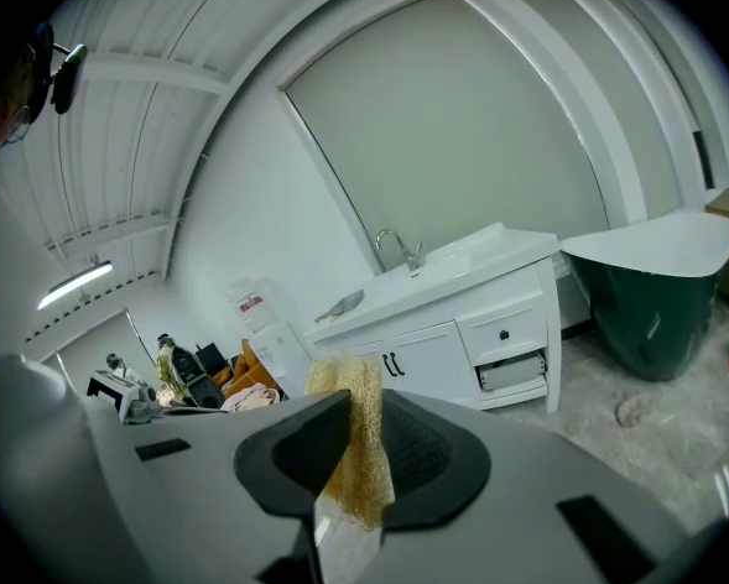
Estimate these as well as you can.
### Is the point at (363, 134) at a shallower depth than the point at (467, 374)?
no

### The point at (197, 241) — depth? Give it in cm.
197.3

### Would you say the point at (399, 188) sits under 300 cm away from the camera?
yes

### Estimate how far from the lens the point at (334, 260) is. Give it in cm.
126.0

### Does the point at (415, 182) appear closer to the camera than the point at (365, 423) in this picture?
no

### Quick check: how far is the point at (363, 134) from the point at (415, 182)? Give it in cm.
49.3

